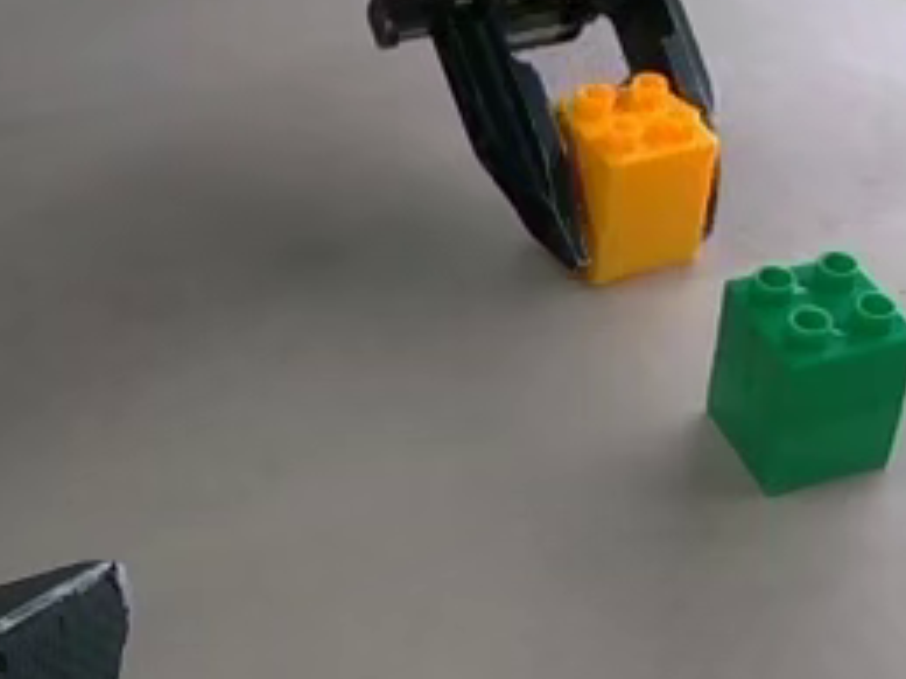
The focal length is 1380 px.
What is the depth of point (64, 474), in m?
0.301
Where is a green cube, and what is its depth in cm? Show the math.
Pixel: (809, 351)
Edge pixels: (796, 488), (830, 253)
Span in pixels = sqrt((830 - 796)**2 + (488 - 253)**2) = 237 px
True span ~ 5.2 cm
Distance from the camera = focal length * true span / span in pixels = 1380 * 5.2 / 237 = 30.3 cm
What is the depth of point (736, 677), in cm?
26.4
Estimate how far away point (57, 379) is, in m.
0.325
